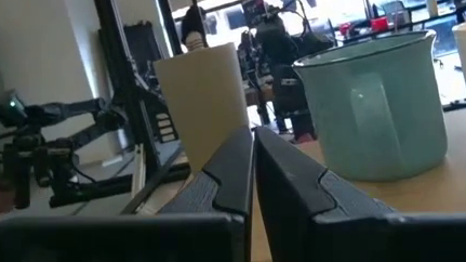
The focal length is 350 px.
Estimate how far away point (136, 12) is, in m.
4.740
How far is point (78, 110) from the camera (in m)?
0.906
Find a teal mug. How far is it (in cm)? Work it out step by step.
Location: (370, 79)
Endpoints: (314, 125), (439, 97)
Size in the image = √((439 - 314)² + (125 - 97)²) = 128 px
Real size ≈ 9.7 cm
Distance from the camera = focal length · real size / size in the image = 350 · 9.7 / 128 = 26.5 cm
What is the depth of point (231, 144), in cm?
8.9
